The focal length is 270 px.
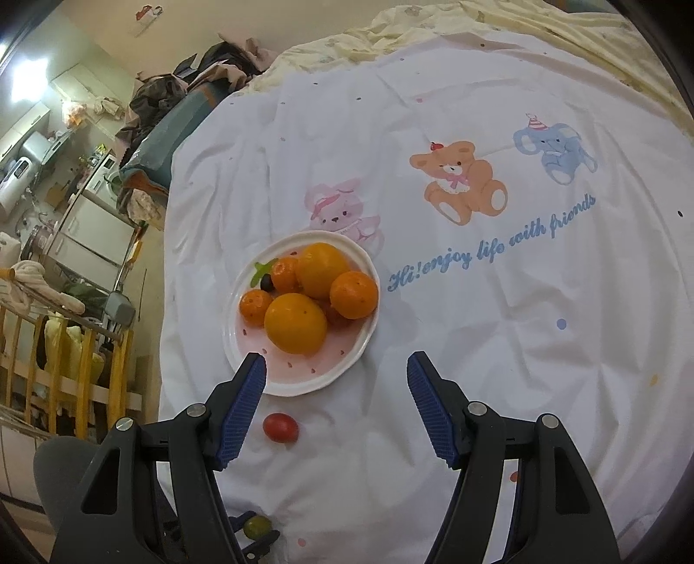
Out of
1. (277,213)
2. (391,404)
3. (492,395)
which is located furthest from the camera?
(277,213)

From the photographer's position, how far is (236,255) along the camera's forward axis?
37.8cm

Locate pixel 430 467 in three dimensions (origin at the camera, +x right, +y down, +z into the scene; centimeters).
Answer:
(7.6, 14.4, 17.3)

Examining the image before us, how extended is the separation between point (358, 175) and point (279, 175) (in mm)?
131

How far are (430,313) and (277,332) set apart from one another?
144mm

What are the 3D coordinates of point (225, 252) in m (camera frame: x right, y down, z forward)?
(-0.173, -0.056, 0.388)

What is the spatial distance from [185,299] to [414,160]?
383mm

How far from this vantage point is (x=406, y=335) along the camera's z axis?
236 mm

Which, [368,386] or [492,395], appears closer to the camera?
[492,395]

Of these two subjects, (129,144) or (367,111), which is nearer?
(367,111)

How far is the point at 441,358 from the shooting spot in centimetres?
21.2

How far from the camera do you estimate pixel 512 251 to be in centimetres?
22.4

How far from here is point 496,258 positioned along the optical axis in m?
0.232

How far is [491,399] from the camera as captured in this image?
0.598ft

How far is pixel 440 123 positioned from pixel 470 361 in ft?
1.090

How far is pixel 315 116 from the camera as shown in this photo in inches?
17.94

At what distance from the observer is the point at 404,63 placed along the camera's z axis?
1.459 ft

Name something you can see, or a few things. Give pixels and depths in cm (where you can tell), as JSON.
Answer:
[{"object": "wooden crib rail", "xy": [65, 369]}, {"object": "tomato", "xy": [281, 427], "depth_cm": 23.7}, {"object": "white cloth", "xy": [477, 326], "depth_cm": 21.6}, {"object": "yellowish blanket", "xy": [477, 26]}]
